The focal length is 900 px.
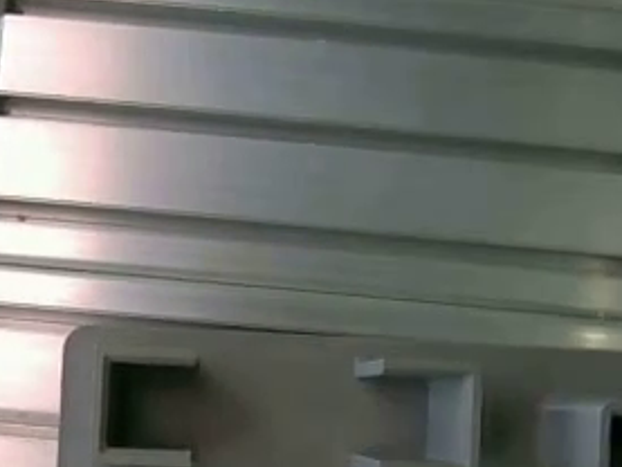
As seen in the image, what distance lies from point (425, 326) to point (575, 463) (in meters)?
0.072

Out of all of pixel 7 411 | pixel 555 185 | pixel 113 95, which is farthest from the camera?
pixel 555 185

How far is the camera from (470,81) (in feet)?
1.200

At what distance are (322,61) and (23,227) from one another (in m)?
0.130

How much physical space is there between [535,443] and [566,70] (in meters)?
0.143

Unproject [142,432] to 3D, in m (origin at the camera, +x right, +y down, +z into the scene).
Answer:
(-0.061, 0.072, 0.314)

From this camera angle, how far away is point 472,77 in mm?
366

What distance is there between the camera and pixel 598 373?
0.348m

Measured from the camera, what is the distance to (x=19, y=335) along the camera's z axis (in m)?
0.320

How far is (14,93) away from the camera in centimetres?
33.6

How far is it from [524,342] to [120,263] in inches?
6.11

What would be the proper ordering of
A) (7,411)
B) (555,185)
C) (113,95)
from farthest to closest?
(555,185)
(113,95)
(7,411)

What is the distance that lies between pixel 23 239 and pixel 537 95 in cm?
20.4

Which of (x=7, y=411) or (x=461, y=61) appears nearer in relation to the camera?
(x=7, y=411)

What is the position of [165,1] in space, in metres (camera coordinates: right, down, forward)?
(-0.057, -0.088, 0.352)

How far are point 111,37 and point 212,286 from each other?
103 millimetres

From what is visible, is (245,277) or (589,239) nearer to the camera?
(245,277)

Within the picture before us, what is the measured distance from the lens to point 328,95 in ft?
1.167

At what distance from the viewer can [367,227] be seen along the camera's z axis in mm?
349

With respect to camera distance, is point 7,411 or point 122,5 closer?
point 7,411

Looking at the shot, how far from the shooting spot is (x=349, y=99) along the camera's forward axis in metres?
0.356

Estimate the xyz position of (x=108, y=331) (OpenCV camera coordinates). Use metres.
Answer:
(-0.074, 0.035, 0.320)

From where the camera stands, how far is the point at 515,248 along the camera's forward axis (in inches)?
14.10
